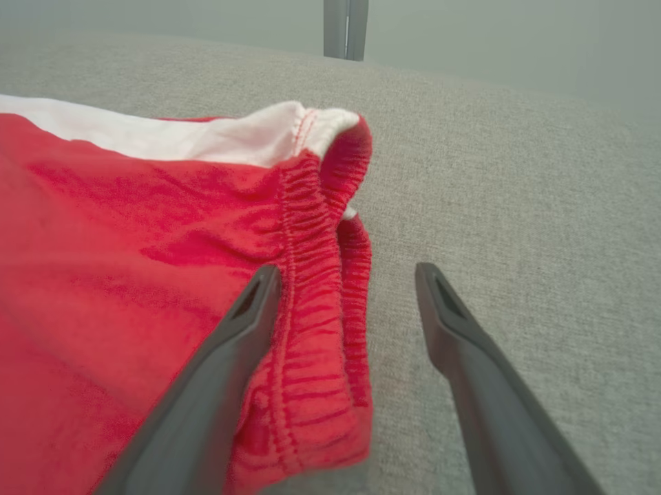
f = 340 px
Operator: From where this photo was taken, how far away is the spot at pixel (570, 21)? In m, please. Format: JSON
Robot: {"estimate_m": 0.438}
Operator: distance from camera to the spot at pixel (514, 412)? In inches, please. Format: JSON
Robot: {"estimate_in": 2.5}
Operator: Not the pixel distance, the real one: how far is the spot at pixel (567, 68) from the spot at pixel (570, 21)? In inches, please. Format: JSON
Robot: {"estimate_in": 2.6}
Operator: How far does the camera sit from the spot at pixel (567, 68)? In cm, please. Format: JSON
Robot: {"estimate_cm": 48.2}
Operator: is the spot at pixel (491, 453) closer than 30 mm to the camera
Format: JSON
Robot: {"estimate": false}
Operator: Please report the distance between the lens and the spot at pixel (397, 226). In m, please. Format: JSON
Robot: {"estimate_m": 0.157}
